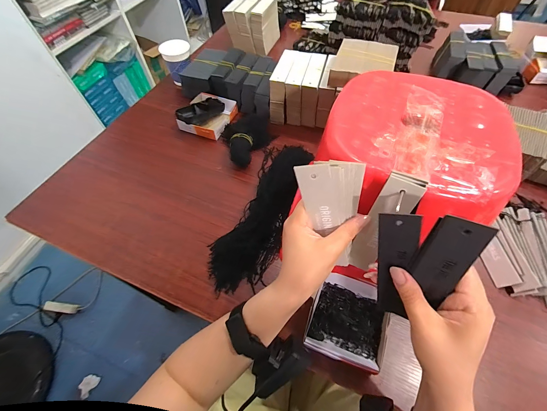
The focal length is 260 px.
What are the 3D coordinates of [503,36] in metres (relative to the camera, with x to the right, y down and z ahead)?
(0.700, -0.516, 0.806)

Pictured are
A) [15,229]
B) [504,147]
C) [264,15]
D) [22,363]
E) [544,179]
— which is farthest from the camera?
[15,229]

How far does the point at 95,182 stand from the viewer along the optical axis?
538 mm

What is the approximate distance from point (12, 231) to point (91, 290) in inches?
16.03

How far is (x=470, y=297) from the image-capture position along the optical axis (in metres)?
0.21

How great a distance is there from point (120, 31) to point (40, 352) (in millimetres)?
1495

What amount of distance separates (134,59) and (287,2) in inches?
40.40

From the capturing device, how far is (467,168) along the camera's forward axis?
25.1 cm

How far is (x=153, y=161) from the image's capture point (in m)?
0.57

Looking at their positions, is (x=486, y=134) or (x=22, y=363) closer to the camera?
(x=486, y=134)

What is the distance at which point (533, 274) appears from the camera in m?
0.39

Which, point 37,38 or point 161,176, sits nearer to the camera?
point 161,176

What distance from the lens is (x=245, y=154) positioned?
0.53 meters

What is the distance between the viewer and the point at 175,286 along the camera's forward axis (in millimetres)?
420

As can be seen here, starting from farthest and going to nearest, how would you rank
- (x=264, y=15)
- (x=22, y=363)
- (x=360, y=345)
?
(x=22, y=363) → (x=264, y=15) → (x=360, y=345)

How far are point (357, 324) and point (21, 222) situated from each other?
61.0 centimetres

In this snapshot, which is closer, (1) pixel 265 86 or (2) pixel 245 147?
(2) pixel 245 147

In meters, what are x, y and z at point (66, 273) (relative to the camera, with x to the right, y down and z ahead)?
(-0.945, 0.311, 1.209)

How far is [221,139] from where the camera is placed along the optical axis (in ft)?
1.97

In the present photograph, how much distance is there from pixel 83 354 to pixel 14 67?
3.471 ft

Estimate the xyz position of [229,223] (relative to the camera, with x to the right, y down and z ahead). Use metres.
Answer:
(-0.081, 0.033, 0.483)

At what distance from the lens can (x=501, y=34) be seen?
80.4 centimetres

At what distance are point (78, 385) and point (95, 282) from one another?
392 millimetres
